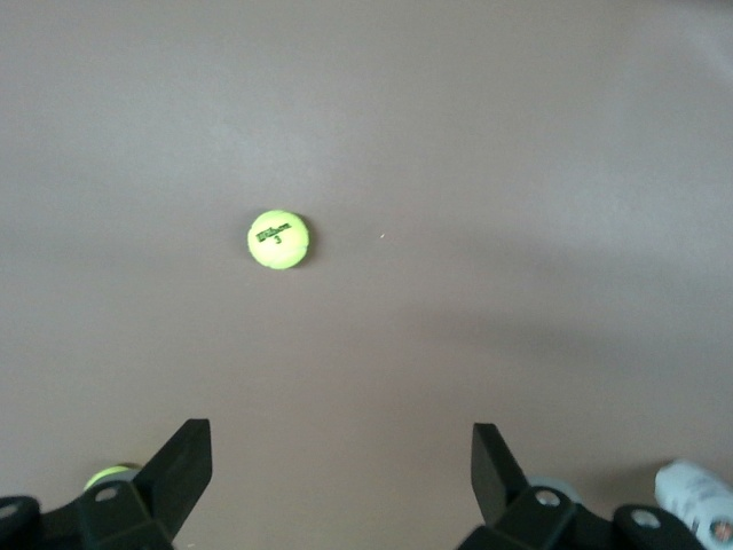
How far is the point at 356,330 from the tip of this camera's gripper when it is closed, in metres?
0.407

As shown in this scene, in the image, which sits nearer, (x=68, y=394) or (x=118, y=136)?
(x=118, y=136)

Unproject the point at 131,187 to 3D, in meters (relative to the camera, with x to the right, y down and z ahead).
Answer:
(-0.297, -0.115, 0.549)

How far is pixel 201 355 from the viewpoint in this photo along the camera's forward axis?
586 millimetres

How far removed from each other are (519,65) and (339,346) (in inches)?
15.73

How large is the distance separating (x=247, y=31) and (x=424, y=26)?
204mm

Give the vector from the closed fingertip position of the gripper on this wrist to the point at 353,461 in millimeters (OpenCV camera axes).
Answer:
(-13, 185, 440)

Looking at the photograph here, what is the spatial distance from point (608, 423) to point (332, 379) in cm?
36.9

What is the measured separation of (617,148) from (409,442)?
45.1 centimetres

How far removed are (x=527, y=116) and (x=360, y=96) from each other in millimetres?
197

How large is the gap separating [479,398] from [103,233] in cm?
52.8

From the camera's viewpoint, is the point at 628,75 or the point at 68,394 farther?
the point at 68,394

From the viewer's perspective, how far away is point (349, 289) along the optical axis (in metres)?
0.562

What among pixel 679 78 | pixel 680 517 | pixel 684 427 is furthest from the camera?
pixel 684 427

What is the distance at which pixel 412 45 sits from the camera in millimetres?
507

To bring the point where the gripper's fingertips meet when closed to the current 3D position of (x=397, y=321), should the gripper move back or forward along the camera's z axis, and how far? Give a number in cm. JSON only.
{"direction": "forward", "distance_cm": 40.3}

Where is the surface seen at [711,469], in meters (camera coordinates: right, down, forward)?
(0.456, 0.252, 0.588)

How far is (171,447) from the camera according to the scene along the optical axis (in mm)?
131

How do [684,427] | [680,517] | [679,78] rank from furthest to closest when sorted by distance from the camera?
1. [684,427]
2. [680,517]
3. [679,78]

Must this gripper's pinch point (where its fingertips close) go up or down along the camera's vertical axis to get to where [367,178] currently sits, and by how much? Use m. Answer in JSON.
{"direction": "up", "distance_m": 0.185}

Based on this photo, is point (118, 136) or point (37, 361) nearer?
point (118, 136)

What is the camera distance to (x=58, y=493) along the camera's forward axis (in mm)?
633

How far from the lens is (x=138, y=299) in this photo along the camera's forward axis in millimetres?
575

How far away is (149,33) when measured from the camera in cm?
51.6

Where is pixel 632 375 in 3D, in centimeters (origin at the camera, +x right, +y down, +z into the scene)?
(33.9, 12.3, 56.9)

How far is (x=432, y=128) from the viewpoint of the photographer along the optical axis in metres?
0.523

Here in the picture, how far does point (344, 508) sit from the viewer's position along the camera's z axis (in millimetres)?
618
